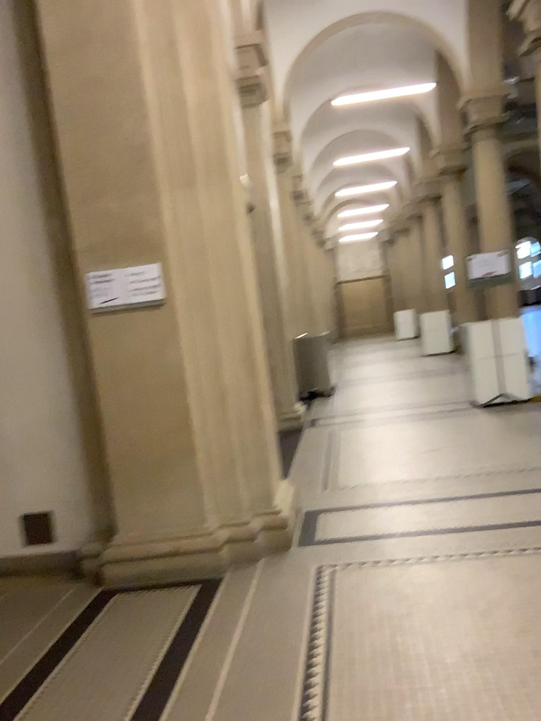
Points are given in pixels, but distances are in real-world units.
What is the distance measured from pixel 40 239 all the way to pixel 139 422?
1314 millimetres

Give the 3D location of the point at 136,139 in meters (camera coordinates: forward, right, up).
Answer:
(4.20, -0.76, 1.25)

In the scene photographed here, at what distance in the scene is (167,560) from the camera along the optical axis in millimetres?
4245

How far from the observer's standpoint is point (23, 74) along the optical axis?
4.43 m

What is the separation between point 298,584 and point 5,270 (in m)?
2.59

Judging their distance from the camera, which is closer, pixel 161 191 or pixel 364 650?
pixel 364 650

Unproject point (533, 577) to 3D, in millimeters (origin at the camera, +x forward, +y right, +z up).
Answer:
(3594, 1290, -1066)

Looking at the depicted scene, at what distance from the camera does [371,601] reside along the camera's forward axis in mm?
3547

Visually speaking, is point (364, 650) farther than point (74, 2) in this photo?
No

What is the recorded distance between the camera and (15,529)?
4.69 m

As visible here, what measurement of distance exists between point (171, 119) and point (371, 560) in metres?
2.78

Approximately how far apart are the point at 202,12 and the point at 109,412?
244 cm

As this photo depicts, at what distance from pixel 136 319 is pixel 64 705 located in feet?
6.80

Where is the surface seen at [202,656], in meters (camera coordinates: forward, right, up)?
(3.18, -0.30, -1.29)

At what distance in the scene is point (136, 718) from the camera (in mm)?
2719

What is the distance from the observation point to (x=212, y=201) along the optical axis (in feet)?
14.7

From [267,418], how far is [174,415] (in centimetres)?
78

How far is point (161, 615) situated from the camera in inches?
146

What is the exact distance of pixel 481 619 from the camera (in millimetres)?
3202

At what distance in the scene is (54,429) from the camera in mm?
4621
